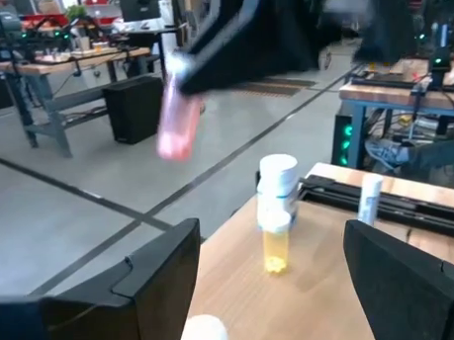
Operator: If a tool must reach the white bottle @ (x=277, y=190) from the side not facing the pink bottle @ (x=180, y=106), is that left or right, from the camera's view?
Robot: Right
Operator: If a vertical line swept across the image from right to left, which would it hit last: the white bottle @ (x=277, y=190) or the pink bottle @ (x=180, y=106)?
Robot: The pink bottle
